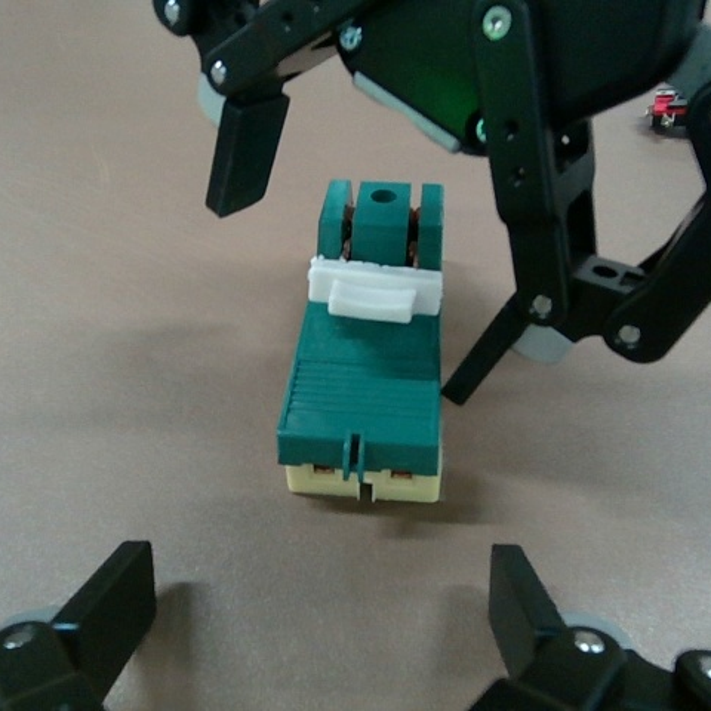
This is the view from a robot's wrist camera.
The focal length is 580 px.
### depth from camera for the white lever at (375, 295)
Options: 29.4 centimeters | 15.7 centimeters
15.7 centimeters

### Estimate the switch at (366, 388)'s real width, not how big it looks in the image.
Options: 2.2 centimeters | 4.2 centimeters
4.2 centimeters

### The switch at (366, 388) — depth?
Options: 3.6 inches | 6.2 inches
6.2 inches

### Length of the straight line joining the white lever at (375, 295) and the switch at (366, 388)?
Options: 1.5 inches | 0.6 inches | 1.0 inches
1.0 inches

